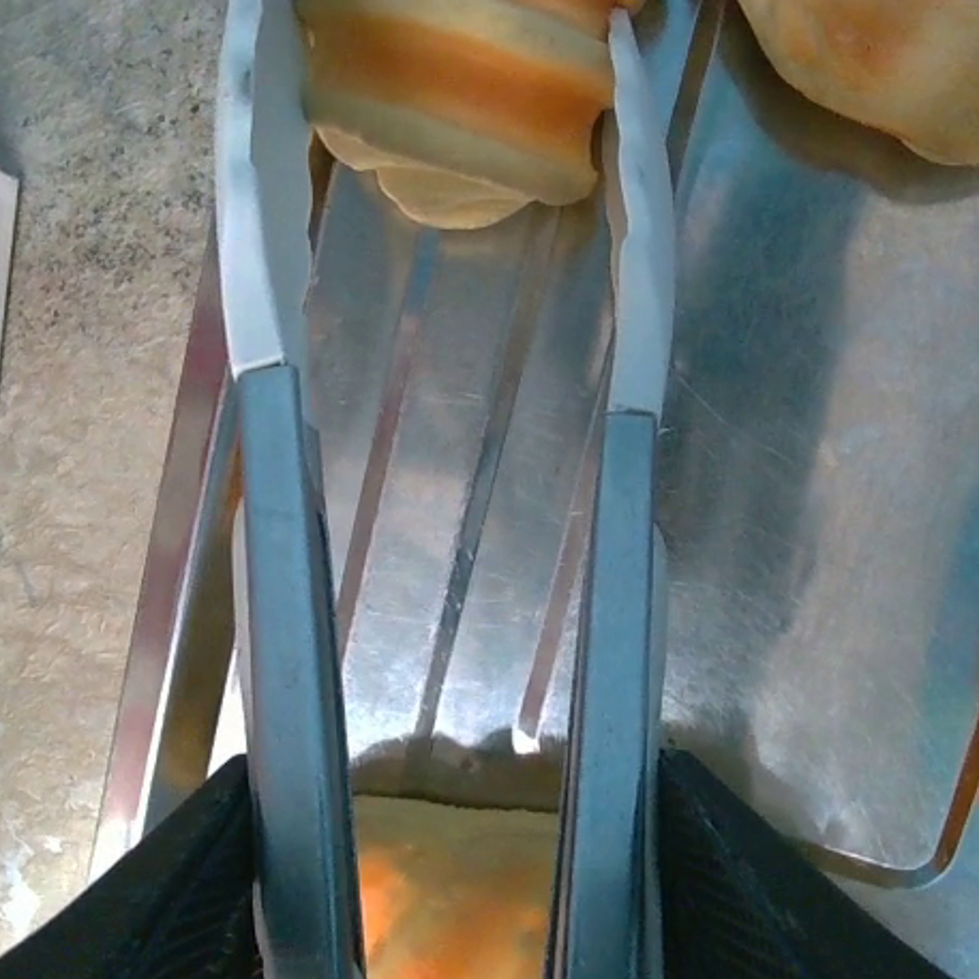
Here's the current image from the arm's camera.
If a strip of tape covers one side edge of the picture far enough to hide the golden roll at pixel (459,86) but not the bun at pixel (962,65), which edge is it on: left or right?
left

Suppose the robot is aiming for the bun at pixel (962,65) but is positioned above the golden roll at pixel (459,86) by mistake. To fix this, should it move left or right?
right

